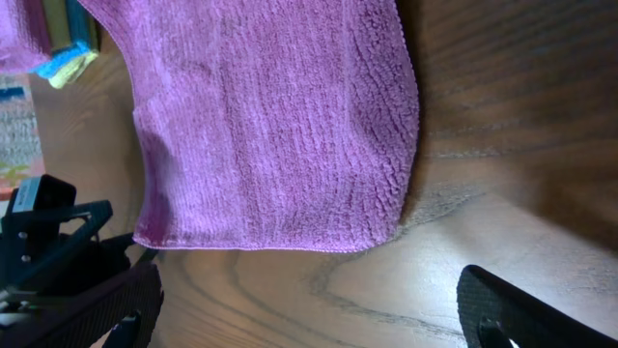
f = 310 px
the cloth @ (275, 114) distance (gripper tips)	119 mm.
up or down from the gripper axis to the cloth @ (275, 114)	Up.
